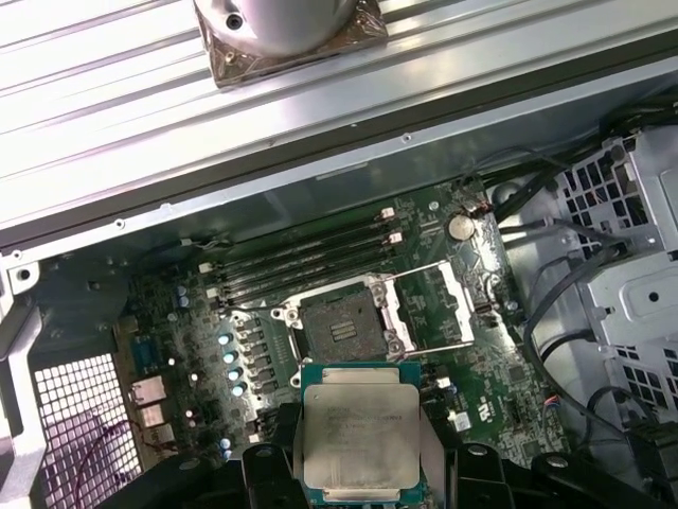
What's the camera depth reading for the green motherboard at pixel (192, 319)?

About 33.7 centimetres

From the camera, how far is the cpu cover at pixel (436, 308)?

About 33.4 centimetres

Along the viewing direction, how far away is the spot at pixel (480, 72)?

About 37.0 centimetres

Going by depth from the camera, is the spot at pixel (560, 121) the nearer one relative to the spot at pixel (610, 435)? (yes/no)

Yes

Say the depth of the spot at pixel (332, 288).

About 33.5 centimetres

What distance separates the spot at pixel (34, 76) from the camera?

About 37.6 centimetres

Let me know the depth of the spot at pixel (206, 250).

About 33.6 centimetres

